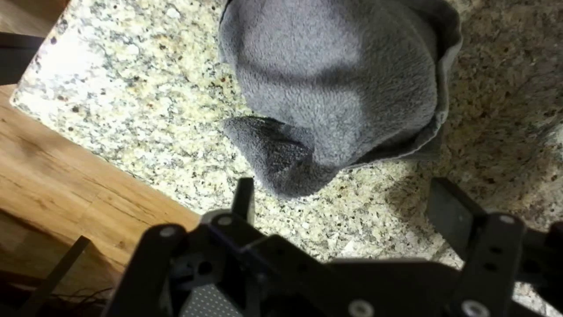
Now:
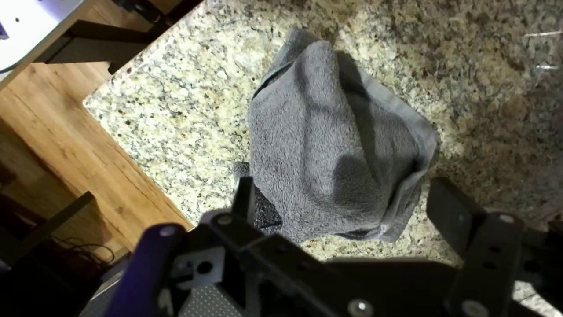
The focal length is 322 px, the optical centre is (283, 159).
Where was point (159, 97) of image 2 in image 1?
[104, 66]
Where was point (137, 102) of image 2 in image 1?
[78, 79]
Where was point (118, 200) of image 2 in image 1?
[117, 235]
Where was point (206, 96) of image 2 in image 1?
[161, 47]
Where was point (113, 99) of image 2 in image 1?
[46, 84]
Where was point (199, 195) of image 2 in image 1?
[194, 175]
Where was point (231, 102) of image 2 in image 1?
[195, 46]
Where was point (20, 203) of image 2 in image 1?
[12, 271]
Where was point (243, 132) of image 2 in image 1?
[222, 80]
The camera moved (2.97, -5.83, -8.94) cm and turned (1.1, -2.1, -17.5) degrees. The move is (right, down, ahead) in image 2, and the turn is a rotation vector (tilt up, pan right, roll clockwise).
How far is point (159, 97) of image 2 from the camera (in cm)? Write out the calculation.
Match in image 1: (104, 66)
Lens distortion: small
With the camera's turn undone = (104, 66) rotated by (-1.1, 2.1, 17.5) degrees = (154, 28)
Parallax in y = 28 − 97 = -69 px
Pixels from centre = 28 − 159 = -131 px
Depth = (focal length × move down − pixels from centre × move ahead) ÷ parallax = (322 × (-5.83) − (-131) × (-8.94)) ÷ (-69) = (-1877.26 − 1171.14) ÷ (-69) = -3048.4 ÷ (-69) = 44.2 cm
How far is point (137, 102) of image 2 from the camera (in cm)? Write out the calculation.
Match in image 1: (78, 79)
Lens distortion: small
With the camera's turn undone = (78, 79) rotated by (-1.1, 2.1, 17.5) degrees = (127, 32)
Parallax in y = 32 − 102 = -70 px
Pixels from centre = 32 − 159 = -127 px
Depth = (focal length × move down − pixels from centre × move ahead) ÷ parallax = (322 × (-5.83) − (-127) × (-8.94)) ÷ (-70) = (-1877.26 − 1135.38) ÷ (-70) = -3012.64 ÷ (-70) = 43.0 cm
